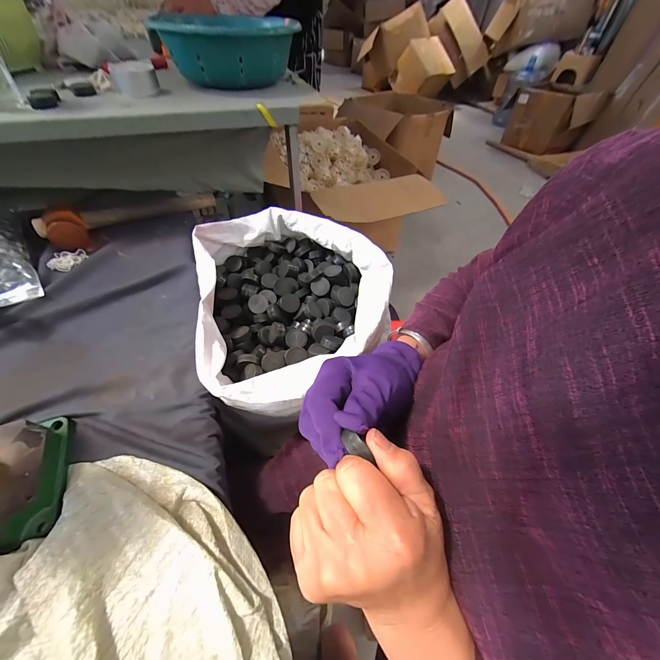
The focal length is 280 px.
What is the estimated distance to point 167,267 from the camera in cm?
47.6

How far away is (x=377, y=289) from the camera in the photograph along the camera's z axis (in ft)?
1.460

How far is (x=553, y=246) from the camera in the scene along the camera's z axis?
0.193 metres

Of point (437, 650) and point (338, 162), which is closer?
point (437, 650)

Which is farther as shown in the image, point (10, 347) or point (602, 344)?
point (10, 347)

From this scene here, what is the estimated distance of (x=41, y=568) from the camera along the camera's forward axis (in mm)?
220

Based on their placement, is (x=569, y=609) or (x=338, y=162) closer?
(x=569, y=609)

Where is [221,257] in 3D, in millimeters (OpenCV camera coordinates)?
(-204, -137, 535)

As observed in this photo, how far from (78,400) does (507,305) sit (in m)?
0.453

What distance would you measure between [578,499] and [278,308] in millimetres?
405

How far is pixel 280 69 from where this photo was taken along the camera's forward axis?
1.845 feet

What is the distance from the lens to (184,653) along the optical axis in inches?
7.97

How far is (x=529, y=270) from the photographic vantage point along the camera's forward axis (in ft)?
0.681

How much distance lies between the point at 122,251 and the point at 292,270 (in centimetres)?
30.7

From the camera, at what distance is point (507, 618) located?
16.3cm

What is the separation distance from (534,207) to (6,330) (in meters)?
0.627

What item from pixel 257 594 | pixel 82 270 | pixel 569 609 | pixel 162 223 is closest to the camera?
pixel 569 609

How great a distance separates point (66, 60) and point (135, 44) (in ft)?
1.686

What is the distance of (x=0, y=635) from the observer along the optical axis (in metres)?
0.202

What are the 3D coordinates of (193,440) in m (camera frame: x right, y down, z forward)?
(-0.150, 0.122, 0.313)

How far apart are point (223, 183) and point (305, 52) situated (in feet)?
2.871

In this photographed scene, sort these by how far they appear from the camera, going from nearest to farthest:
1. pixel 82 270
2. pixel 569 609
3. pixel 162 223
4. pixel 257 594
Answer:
pixel 569 609 < pixel 257 594 < pixel 82 270 < pixel 162 223

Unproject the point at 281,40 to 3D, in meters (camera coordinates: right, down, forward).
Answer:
(-0.083, -0.494, 0.485)
